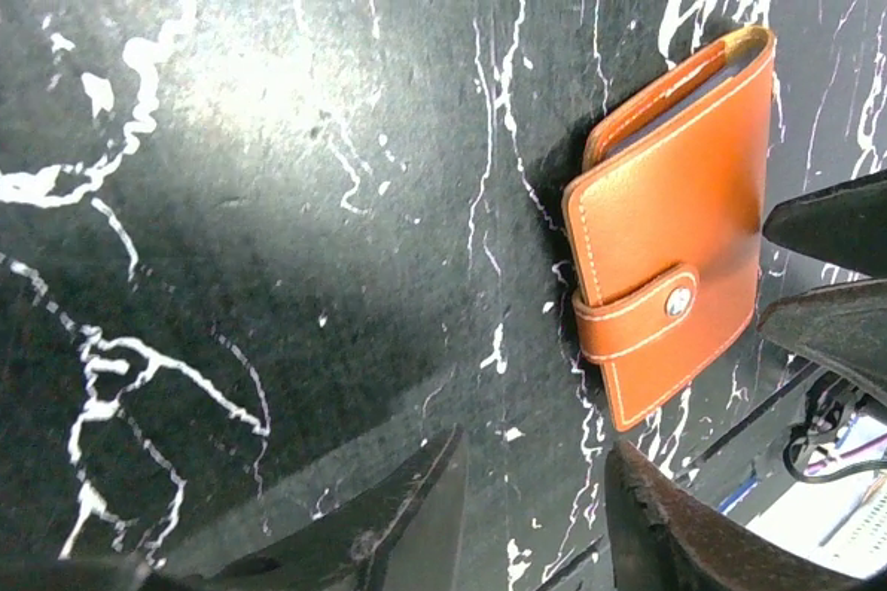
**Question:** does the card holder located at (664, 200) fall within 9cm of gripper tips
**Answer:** yes

